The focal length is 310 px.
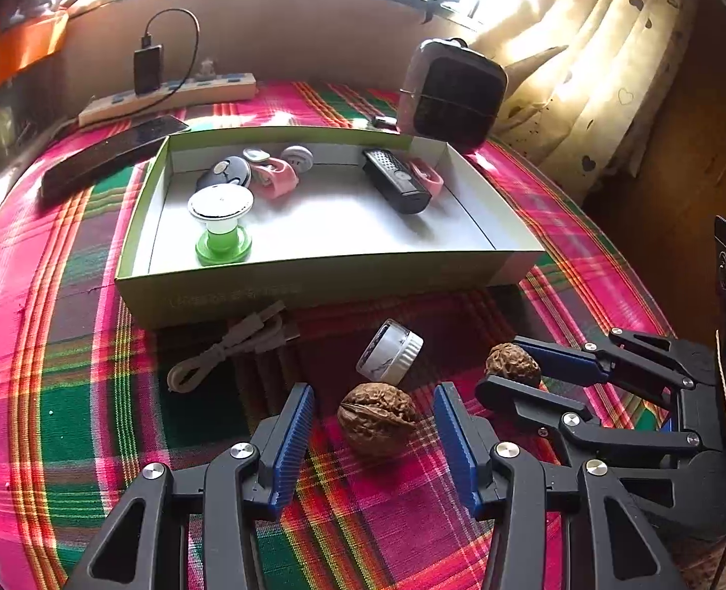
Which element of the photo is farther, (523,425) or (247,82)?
(247,82)

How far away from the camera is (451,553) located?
9.2 cm

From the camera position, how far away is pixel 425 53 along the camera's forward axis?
0.252 metres

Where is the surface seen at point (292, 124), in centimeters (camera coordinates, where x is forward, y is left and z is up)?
(29.7, 7.7, 18.6)

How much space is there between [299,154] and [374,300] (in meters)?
0.124

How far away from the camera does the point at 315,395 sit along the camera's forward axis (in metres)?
0.128

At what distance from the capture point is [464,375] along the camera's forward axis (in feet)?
0.498

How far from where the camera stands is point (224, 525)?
4.8 centimetres

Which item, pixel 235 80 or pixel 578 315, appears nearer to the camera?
pixel 578 315

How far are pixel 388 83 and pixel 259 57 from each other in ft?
0.835

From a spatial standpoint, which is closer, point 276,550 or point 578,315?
point 276,550

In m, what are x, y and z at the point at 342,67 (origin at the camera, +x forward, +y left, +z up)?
(0.470, 0.042, 0.426)

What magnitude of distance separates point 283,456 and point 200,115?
1.211 feet

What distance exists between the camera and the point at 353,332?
0.500 ft

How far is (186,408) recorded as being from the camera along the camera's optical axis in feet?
0.356

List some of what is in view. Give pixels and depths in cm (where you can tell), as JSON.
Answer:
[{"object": "curtain", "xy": [590, 84]}, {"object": "coiled white cable", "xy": [232, 348]}, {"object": "white cap", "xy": [389, 351], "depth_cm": 12.1}]

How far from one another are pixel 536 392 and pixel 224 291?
14.0 centimetres

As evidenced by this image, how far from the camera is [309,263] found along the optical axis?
126mm
